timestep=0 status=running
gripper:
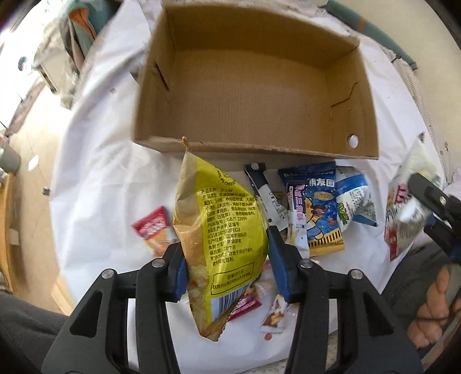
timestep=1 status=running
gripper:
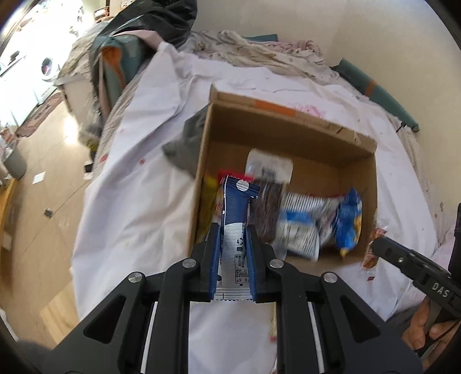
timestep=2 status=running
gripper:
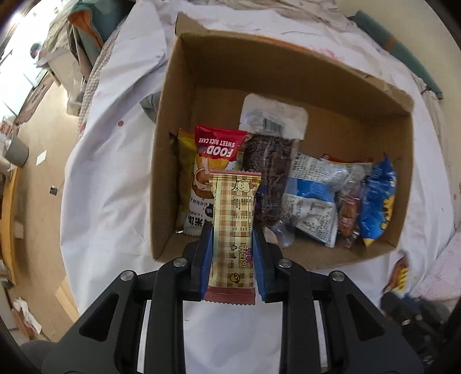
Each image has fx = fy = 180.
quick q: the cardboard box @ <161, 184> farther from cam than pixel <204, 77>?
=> No.
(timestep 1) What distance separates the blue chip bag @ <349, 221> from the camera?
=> 21.6 cm.
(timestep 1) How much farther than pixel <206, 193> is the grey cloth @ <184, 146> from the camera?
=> 7.6 cm.
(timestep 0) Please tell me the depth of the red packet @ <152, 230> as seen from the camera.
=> 17.3 cm.
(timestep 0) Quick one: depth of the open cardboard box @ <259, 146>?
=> 14.6 cm.
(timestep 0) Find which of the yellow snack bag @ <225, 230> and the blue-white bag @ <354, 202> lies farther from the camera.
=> The blue-white bag.
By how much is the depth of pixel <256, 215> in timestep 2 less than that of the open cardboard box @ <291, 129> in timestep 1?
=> 6.3 cm.
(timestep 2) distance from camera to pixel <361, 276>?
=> 20.6 cm.
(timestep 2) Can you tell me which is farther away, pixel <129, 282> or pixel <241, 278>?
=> Pixel <241, 278>.
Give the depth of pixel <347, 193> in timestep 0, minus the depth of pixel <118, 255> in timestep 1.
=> -3.5 cm.
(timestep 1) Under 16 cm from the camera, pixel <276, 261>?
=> Yes.
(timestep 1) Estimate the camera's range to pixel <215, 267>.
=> 7.9 cm.
